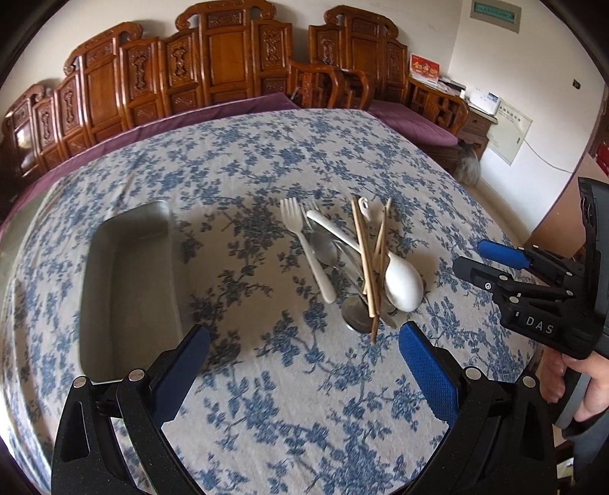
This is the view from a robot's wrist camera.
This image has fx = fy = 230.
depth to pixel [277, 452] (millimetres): 152
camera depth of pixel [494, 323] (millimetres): 236
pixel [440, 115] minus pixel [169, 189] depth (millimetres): 691
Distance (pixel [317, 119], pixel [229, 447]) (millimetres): 691
